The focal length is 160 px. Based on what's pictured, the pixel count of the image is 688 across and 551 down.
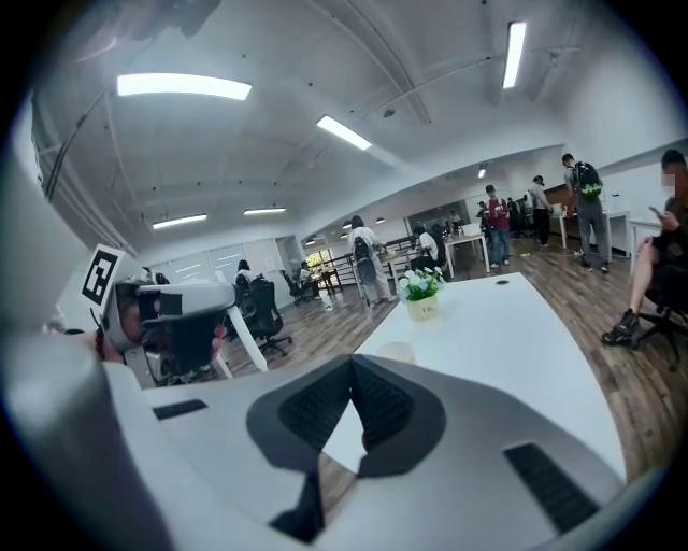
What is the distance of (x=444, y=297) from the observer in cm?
66.7

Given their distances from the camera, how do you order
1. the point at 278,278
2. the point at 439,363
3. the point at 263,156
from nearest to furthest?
the point at 439,363 < the point at 263,156 < the point at 278,278

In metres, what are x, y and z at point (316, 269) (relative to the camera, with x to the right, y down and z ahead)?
(-0.971, -0.130, 5.068)

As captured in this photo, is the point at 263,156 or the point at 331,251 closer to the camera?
the point at 263,156

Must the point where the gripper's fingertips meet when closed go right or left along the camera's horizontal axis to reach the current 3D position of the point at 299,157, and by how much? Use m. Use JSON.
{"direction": "left", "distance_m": 1.218}

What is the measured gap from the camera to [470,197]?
459.9 centimetres

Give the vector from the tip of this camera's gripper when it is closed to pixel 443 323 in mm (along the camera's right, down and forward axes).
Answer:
(329, 114, 382)

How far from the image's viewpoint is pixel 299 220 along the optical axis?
581.7cm

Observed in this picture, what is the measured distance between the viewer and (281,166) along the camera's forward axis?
3.626 meters

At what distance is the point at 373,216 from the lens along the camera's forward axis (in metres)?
6.180

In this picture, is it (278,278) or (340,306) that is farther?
(278,278)

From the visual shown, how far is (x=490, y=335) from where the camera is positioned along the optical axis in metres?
0.344

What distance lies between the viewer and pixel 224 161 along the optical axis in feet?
8.684

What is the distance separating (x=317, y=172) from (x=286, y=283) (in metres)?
3.674

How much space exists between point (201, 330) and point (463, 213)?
253.50 inches

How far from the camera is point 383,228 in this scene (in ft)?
20.762

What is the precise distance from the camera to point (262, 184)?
4.129 metres

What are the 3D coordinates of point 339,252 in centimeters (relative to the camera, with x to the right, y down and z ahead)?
(-28.2, -73.4, 554.1)

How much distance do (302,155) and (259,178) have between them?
1.325m

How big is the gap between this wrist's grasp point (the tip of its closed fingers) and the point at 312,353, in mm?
2135

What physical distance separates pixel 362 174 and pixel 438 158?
1.905 meters

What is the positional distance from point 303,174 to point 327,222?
161.9cm

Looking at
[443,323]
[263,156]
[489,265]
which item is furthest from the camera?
[263,156]

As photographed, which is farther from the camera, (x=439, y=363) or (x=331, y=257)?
(x=331, y=257)

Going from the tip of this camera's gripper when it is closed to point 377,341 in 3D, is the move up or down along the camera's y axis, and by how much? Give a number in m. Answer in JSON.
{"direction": "down", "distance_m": 0.177}

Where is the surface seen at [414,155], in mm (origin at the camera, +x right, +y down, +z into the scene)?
(1523, -2688, 3071)

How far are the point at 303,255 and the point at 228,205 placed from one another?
290.1cm
